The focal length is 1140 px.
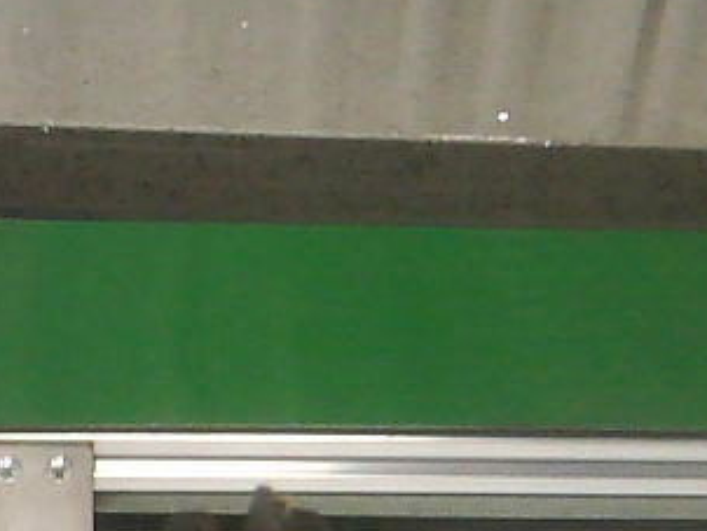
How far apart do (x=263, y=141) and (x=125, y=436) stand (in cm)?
20.8

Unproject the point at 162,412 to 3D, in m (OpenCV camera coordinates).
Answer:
(-0.056, 0.043, 0.332)

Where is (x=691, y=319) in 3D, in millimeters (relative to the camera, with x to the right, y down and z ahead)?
(119, 19, 419)

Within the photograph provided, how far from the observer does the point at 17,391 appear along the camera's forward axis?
0.33 metres

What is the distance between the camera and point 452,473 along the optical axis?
342 mm

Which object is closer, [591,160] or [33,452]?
[33,452]

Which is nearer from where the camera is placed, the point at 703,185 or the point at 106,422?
the point at 106,422

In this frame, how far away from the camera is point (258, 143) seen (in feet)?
1.64

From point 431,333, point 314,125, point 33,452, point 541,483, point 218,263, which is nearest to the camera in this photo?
point 33,452

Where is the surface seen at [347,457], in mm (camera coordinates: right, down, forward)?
(-2, 56, 334)

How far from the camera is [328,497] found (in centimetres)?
33.6

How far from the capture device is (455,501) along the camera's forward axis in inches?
13.67

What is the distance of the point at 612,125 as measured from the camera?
0.55m

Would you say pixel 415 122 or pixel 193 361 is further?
pixel 415 122

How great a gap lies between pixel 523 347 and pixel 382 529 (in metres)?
0.08

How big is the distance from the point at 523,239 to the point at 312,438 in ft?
0.56

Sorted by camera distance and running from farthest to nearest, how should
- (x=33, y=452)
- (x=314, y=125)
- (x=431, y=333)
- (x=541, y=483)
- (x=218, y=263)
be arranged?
(x=314, y=125) > (x=218, y=263) > (x=431, y=333) > (x=541, y=483) > (x=33, y=452)

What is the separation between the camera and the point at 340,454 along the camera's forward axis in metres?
0.33

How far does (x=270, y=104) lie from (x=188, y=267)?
0.446ft

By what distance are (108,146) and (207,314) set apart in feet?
0.44

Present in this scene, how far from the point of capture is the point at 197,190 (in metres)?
0.50

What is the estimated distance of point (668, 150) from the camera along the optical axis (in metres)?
0.53

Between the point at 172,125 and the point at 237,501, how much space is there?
212 mm
